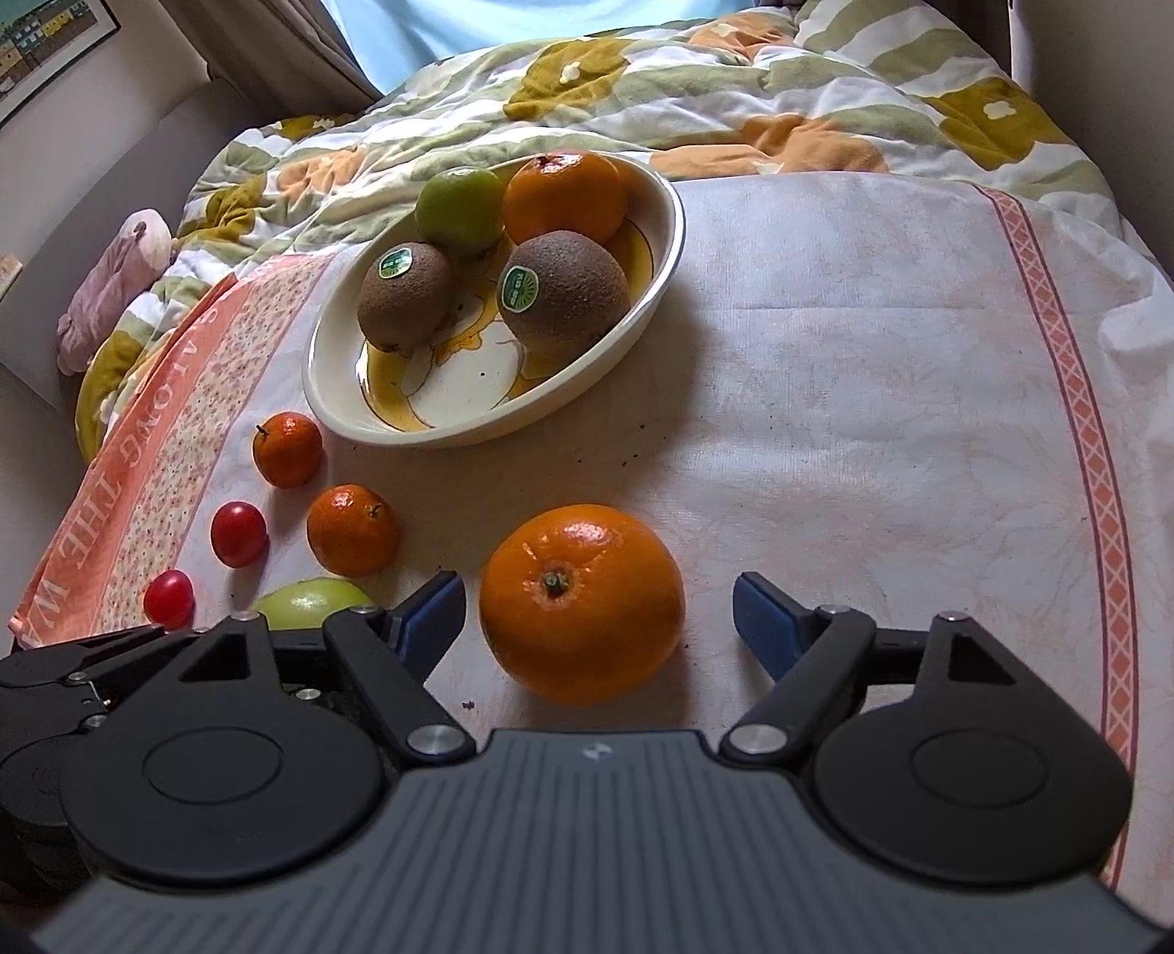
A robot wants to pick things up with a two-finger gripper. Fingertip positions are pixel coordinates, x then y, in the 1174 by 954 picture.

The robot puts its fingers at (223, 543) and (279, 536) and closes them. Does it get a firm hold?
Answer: Yes

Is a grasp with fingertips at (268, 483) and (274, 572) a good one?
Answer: No

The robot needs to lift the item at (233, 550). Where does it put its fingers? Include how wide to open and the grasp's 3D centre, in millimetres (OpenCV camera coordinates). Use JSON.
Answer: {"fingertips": [[213, 557], [290, 530]], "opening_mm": 67, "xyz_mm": [-178, 49, 239]}

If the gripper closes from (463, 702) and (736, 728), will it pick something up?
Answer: No

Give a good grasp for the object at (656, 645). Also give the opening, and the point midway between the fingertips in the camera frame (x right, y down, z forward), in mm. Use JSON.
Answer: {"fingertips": [[510, 714], [672, 514]], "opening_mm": 81, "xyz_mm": [0, 50, 161]}

